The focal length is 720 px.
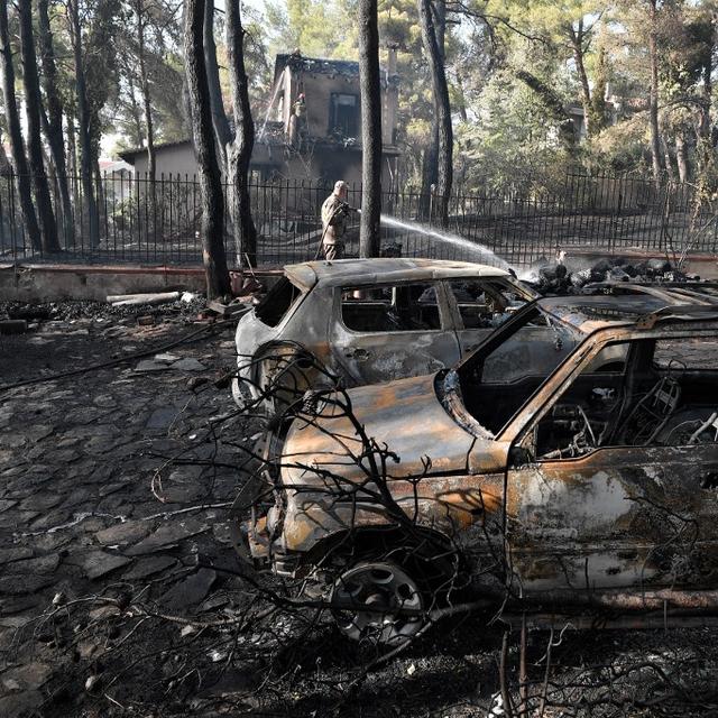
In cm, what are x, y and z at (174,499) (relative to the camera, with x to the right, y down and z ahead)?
(-140, 107, 543)

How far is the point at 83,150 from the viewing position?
27250 mm

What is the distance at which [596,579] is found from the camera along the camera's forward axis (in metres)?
3.36

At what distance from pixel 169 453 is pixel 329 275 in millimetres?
2094

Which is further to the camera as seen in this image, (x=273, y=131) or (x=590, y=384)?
(x=273, y=131)

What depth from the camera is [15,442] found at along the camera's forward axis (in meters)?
6.59

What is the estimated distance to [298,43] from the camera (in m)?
66.7

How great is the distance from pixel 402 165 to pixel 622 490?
40807 mm

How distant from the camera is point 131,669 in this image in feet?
11.6

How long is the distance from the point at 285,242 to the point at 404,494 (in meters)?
16.5

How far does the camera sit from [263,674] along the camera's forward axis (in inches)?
134

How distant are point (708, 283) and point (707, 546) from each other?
201 cm

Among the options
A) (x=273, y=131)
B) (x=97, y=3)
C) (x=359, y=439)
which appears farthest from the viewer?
(x=273, y=131)

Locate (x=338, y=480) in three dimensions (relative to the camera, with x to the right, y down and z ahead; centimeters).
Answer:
(-10, 56, 330)

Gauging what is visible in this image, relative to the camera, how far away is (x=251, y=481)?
399 cm

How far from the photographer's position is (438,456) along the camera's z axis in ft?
11.1

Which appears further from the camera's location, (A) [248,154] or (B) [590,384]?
(A) [248,154]

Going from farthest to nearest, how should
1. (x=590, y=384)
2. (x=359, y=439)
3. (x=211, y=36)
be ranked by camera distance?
(x=211, y=36), (x=590, y=384), (x=359, y=439)

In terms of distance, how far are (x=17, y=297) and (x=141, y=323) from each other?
3.15 meters

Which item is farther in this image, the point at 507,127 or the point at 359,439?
the point at 507,127

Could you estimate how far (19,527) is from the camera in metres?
5.02

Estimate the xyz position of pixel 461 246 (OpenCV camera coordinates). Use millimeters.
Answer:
(2445, -2686, 17047)

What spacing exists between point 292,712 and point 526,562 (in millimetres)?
1252
